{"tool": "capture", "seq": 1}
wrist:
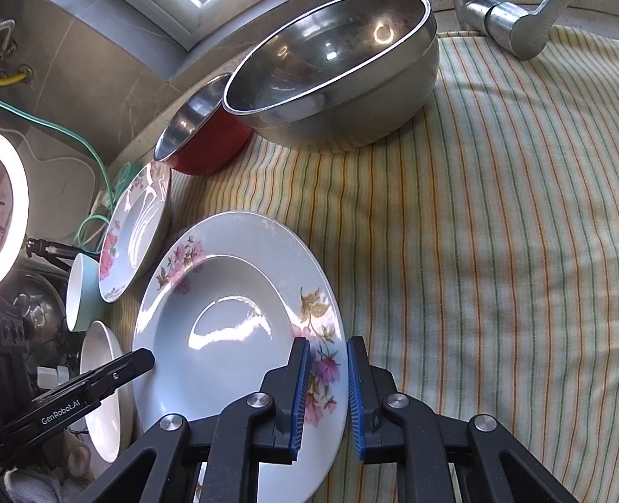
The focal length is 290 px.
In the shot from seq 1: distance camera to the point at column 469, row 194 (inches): 5.2
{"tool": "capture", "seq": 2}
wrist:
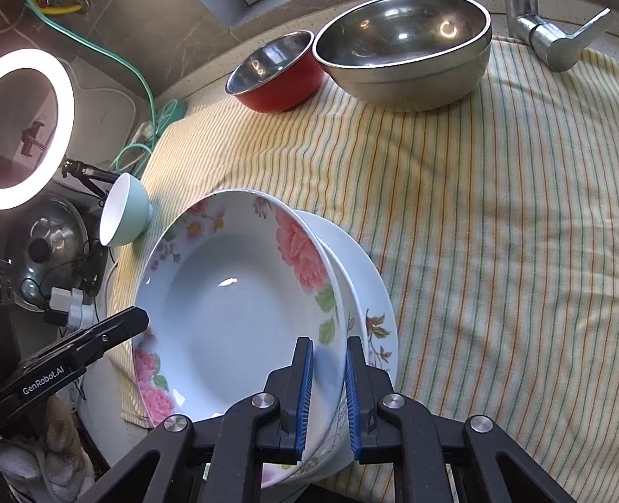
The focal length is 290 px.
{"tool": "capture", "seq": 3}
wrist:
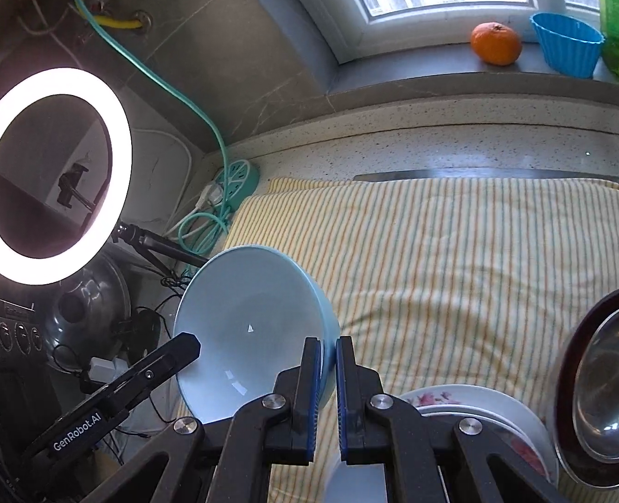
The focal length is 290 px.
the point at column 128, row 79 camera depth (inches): 16.7
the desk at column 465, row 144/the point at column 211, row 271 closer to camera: point at column 211, row 271
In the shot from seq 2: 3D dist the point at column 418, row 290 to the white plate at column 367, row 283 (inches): 1.5
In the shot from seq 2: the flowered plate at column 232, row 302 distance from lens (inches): 7.0
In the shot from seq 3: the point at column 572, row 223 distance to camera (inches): 7.8
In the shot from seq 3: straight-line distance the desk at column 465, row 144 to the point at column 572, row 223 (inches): 7.7
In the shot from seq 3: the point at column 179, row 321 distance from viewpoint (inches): 6.6
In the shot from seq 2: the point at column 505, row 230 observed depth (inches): 5.9
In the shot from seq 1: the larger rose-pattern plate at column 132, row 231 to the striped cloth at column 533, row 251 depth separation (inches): 8.6
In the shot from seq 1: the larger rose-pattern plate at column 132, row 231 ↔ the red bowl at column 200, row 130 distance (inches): 7.9
